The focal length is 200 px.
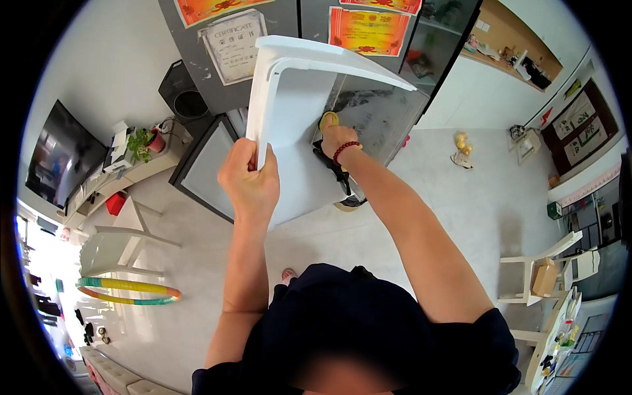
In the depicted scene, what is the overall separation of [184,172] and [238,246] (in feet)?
2.050

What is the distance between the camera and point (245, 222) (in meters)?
0.243

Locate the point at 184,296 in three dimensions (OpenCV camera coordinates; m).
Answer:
(-1.161, 0.814, 1.236)

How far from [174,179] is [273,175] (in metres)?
0.676

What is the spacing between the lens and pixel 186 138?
1392mm

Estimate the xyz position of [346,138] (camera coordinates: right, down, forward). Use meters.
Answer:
(0.049, -0.133, 0.438)

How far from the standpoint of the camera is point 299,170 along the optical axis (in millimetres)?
495

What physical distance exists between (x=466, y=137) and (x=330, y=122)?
1.935 m

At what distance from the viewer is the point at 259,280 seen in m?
0.281

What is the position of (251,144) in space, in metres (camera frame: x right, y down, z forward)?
(-0.081, -0.060, 0.209)

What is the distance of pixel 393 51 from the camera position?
0.609m

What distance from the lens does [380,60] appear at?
2.044 ft

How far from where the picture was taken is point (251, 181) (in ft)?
0.729

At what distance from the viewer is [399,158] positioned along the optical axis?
66.08 inches

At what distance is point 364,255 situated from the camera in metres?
1.359
